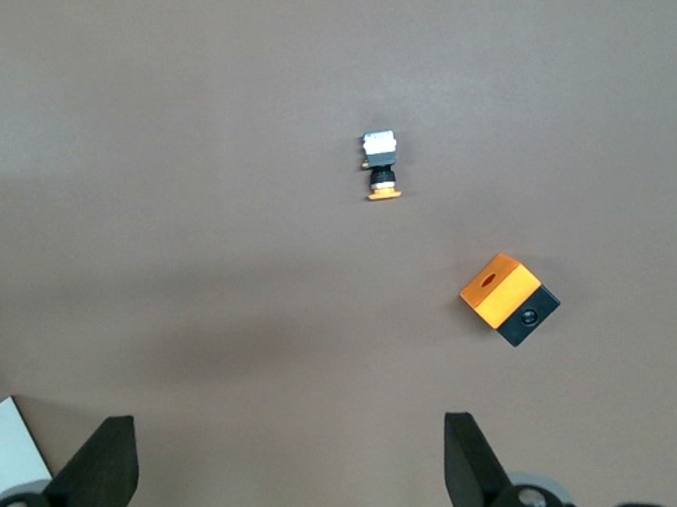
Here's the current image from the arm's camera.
> The spot at column 669, row 270 is how far from the spot at column 323, row 316 in cm?
~42.5 centimetres
> Please verify whether the lens is less than 40 centimetres from the spot at column 565, row 313.
no
> From the camera, how far is the spot at column 312, row 490 in cm?
~69.5 centimetres
> From this vantage point, how far off is the spot at column 3, row 435 in cm?
~62.6 centimetres
> Please estimate how far the spot at column 3, row 435 lies from the spot at column 357, row 433. Measure in cm.
~43.2 centimetres
